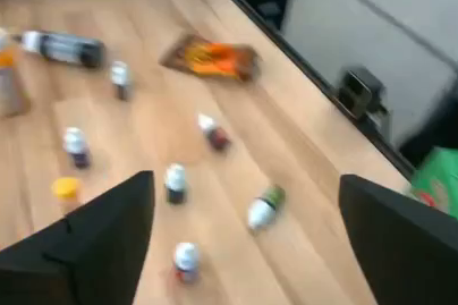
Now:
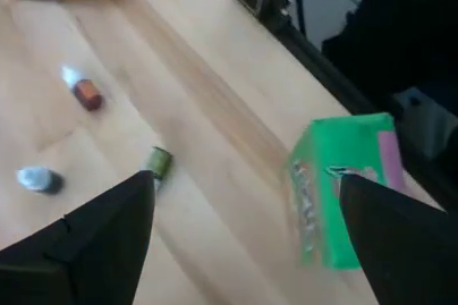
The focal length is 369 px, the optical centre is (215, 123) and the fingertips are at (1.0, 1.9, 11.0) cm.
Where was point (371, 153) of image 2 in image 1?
out of view
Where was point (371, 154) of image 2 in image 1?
out of view
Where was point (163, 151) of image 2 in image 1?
[279, 189]
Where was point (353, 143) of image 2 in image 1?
out of view
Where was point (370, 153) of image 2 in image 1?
out of view
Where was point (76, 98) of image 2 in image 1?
[208, 139]
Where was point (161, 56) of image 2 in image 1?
[276, 129]
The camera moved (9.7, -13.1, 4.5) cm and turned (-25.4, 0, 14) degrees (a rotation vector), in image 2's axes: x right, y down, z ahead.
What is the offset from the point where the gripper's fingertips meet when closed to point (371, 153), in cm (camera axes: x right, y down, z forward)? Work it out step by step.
Same point in image 1: out of view, so can't triangulate
Depth by eye ≈ 17.8 cm
Right of the camera = (x − centre x) × depth ÷ focal length = (371 − 215) × 17.8 ÷ 369 = 7.5 cm
Down from the camera = (y − centre y) × depth ÷ focal length = (153 − 123) × 17.8 ÷ 369 = 1.4 cm
Offset = (right, down, depth) − fingertips = (7.5, 1.4, 17.8) − (1.0, 1.9, 11.0) = (6.5, -0.5, 6.8) cm
Between the fingers? no
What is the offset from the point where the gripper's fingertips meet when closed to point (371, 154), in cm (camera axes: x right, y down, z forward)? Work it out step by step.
Same point in image 1: out of view, so can't triangulate
Depth by eye ≈ 17.8 cm
Right of the camera = (x − centre x) × depth ÷ focal length = (371 − 215) × 17.8 ÷ 369 = 7.5 cm
Down from the camera = (y − centre y) × depth ÷ focal length = (154 − 123) × 17.8 ÷ 369 = 1.5 cm
Offset = (right, down, depth) − fingertips = (7.5, 1.5, 17.8) − (1.0, 1.9, 11.0) = (6.5, -0.4, 6.8) cm
Between the fingers? no
